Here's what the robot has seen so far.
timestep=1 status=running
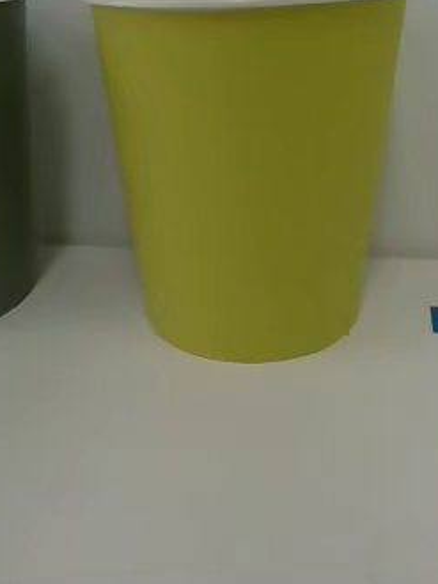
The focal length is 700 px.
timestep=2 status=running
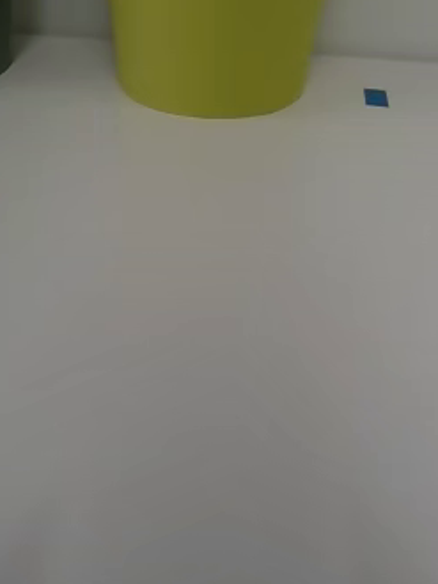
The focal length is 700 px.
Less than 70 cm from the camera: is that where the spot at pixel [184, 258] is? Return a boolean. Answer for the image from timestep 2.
True
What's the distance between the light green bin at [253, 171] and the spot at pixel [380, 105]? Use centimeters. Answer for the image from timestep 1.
9.2
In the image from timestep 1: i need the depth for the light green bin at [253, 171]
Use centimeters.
40.0
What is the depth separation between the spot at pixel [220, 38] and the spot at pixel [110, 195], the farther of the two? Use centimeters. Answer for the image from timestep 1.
27.5
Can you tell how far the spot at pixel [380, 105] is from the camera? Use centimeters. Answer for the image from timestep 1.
41.7
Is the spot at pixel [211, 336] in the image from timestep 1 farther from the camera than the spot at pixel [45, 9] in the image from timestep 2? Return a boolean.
False
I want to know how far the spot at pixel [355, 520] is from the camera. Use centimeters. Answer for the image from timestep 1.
34.9
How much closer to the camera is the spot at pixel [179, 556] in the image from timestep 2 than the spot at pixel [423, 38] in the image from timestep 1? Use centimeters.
28.0
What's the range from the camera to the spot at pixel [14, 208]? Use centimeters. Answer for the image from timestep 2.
41.2
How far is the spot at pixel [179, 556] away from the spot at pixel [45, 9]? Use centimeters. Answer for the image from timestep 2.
58.5
